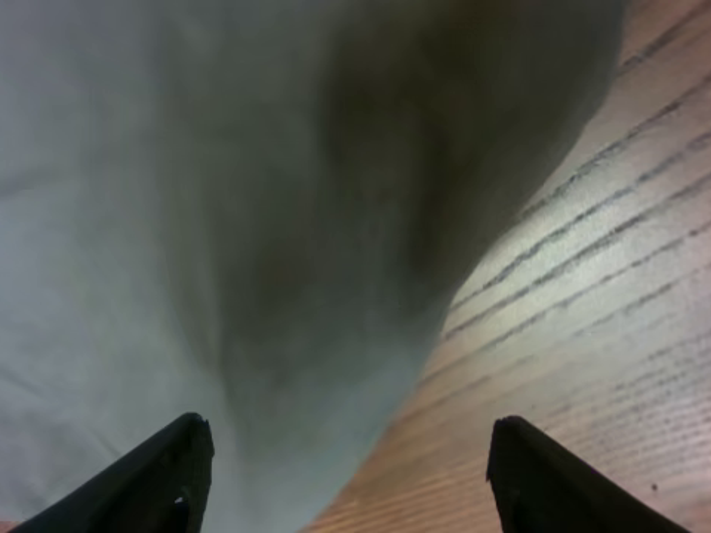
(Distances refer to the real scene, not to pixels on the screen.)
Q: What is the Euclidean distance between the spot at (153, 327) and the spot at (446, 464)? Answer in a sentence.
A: In the real scene, the spot at (153, 327) and the spot at (446, 464) are separated by 10.8 cm, point to point.
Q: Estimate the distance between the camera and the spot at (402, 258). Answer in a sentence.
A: Measured from the camera, the spot at (402, 258) is 12.6 cm away.
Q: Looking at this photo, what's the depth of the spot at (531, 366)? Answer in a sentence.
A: From the viewpoint of this photo, the spot at (531, 366) is 13.6 cm away.
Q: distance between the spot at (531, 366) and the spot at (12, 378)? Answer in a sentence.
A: The direct distance between the spot at (531, 366) and the spot at (12, 378) works out to 18.9 cm.
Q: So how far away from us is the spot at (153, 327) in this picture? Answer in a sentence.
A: The camera is separated from the spot at (153, 327) by 15.5 cm.
